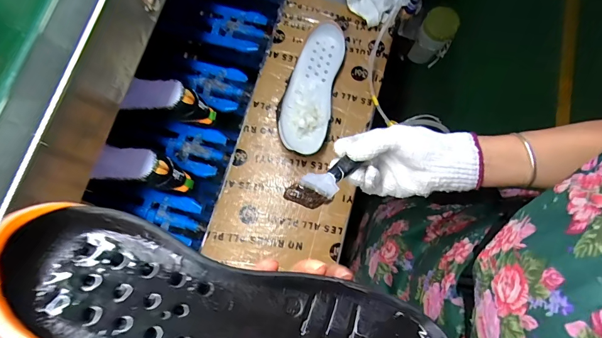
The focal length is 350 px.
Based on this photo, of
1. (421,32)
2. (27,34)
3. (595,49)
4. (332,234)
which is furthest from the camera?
(595,49)

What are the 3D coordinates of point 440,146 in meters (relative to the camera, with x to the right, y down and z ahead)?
(0.152, -0.025, 0.386)

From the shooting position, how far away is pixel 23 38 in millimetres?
277

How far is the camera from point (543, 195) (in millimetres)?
271

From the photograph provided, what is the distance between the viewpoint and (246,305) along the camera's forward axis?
219 mm

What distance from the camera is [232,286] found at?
0.22 metres

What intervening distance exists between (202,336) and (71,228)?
0.10 metres

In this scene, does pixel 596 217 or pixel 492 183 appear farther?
pixel 492 183

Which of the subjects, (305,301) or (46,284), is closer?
(46,284)

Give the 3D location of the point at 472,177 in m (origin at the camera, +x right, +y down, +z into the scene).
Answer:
(0.186, 0.009, 0.383)

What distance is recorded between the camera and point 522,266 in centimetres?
25.3

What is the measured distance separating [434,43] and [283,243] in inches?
21.12

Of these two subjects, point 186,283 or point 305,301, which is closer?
point 186,283

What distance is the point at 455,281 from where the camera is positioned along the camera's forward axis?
0.38m

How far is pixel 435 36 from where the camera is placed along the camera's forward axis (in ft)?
2.44

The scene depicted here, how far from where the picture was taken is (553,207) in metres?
0.26

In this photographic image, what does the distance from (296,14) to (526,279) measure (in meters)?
0.61

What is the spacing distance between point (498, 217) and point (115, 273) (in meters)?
0.40

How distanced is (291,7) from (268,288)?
616mm

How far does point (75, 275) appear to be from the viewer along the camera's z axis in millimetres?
192

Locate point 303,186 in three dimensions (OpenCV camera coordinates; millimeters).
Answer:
(2, 18, 364)

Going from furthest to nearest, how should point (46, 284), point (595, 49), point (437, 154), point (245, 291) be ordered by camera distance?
point (595, 49) → point (437, 154) → point (245, 291) → point (46, 284)

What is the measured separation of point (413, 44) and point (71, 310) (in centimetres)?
79.1
